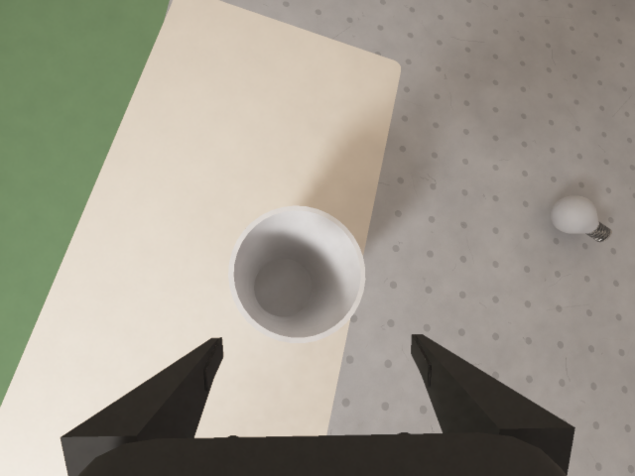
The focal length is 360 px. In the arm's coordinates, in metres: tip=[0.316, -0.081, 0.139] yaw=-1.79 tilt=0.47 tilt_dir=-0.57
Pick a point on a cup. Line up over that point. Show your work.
Cup: pixel (297, 274)
Spot straight below the gripper: (298, 337)
Error right in the image ≈ 0.013 m
Error up in the image ≈ 0.049 m
Image right, in the arm's axes = (cos(yaw), sin(yaw)) = (cos(-1.79), sin(-1.79)) = (-0.217, -0.976)
Image up, in the arm's axes = (-sin(yaw), cos(yaw)) = (0.976, -0.217)
Move = error right × image right + error up × image up = 0.013 × (-0.217, -0.976) + 0.049 × (0.976, -0.217) = (0.045, -0.023) m
Goal = tip + move = (0.316, -0.081) + (0.045, -0.023) = (0.361, -0.104) m
Length of the move = √(0.045² + (-0.023)²) = 0.051 m
Lined up already (within 0.02 m)? 0.051 ≥ 0.02, so no
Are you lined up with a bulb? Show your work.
Bulb: pixel (578, 218)
Spot straight below the gripper: (298, 337)
Error right in the image ≈ 0.283 m
Error up in the image ≈ 0.100 m
Image right, in the arm's axes = (cos(yaw), sin(yaw)) = (cos(-1.79), sin(-1.79)) = (-0.217, -0.976)
Image up, in the arm's axes = (-sin(yaw), cos(yaw)) = (0.976, -0.217)
Move = error right × image right + error up × image up = 0.283 × (-0.217, -0.976) + 0.100 × (0.976, -0.217) = (0.036, -0.298) m
Goal = tip + move = (0.316, -0.081) + (0.036, -0.298) = (0.352, -0.379) m
Length of the move = √(0.036² + (-0.298)²) = 0.300 m
Lined up (within 0.02 m)? 0.300 ≥ 0.02, so no
